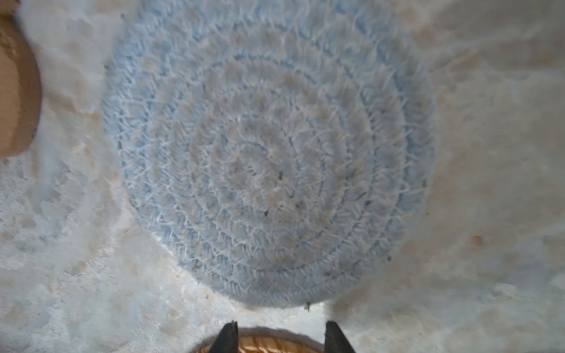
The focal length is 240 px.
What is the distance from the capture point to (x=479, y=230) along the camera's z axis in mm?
80

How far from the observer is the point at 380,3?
0.07 m

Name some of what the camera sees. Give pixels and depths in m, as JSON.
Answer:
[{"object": "blue-grey knit round", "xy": [267, 146], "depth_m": 0.086}]

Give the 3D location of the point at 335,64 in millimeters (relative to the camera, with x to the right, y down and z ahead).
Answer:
(16, -31, 77)

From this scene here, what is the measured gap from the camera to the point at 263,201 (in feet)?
0.30

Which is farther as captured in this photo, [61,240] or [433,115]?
[61,240]

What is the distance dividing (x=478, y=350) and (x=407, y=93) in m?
0.10

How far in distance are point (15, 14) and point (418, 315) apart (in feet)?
0.59

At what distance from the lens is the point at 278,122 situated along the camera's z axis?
0.08 metres

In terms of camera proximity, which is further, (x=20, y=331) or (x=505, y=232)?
(x=20, y=331)

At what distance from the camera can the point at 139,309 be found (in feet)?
0.37

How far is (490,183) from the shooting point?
76 millimetres

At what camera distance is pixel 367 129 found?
78 millimetres

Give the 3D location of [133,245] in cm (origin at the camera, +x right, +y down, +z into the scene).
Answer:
(-6.7, 2.9, 10.5)

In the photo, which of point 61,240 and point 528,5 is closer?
point 528,5

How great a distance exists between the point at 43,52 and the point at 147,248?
79 mm

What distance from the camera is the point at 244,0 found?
7.6 centimetres

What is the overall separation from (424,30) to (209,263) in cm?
10.6
